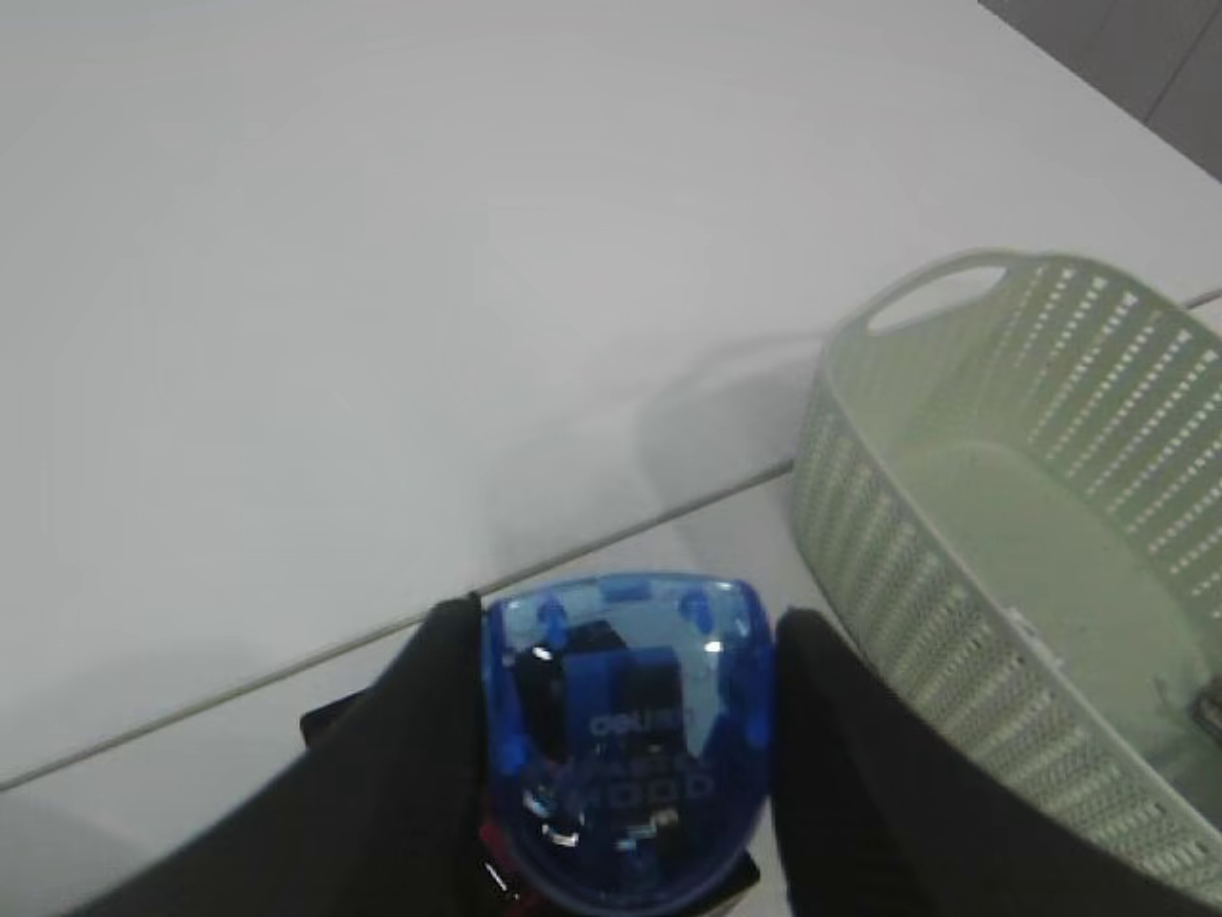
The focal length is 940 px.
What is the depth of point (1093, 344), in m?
0.371
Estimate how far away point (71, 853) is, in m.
0.271
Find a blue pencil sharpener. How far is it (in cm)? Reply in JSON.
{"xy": [625, 679], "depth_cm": 10.4}
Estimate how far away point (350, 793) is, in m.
0.077
